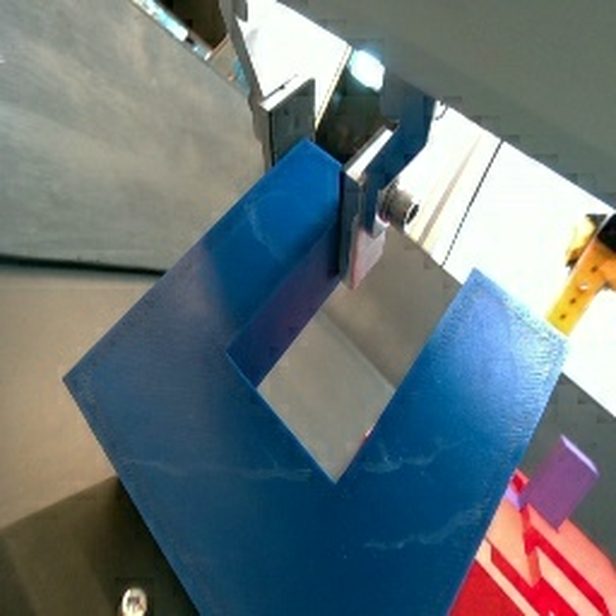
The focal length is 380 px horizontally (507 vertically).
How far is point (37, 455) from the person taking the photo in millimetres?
171

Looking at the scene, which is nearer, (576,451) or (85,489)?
(85,489)

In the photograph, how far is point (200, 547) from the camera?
82 mm

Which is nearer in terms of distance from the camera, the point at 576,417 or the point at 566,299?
the point at 576,417

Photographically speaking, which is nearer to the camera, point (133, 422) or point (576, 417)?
point (133, 422)

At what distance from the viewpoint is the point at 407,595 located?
78 mm

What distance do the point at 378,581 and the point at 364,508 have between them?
0.011m

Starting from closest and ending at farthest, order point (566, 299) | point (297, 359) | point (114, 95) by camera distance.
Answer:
point (114, 95)
point (297, 359)
point (566, 299)

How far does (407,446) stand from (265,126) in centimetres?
9.1

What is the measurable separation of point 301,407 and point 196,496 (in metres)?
0.265

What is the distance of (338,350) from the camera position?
51.7 cm

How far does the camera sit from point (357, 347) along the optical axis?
1.884 ft

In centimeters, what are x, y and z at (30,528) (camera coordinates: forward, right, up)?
(14.4, -10.5, -6.4)

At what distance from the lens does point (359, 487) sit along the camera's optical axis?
8.7 cm

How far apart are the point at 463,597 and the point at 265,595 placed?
0.204 meters

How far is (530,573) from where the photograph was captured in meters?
0.278

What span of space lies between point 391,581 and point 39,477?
0.525 feet

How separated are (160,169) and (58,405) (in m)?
0.224

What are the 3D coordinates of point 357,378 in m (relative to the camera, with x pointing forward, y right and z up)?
(0.486, 0.073, -0.069)

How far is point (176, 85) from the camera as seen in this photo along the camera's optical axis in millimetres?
411

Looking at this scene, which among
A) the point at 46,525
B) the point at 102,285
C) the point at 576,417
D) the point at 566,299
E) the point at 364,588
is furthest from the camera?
the point at 566,299

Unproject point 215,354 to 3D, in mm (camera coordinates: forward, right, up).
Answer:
(102, -23, -10)

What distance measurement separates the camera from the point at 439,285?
1.774 feet
